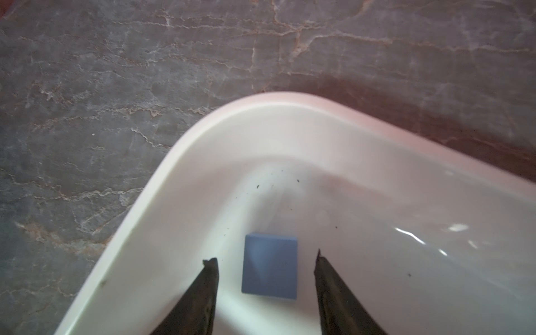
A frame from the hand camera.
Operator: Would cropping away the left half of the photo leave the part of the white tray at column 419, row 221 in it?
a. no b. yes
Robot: b. yes
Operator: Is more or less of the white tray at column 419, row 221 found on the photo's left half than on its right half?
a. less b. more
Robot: a. less
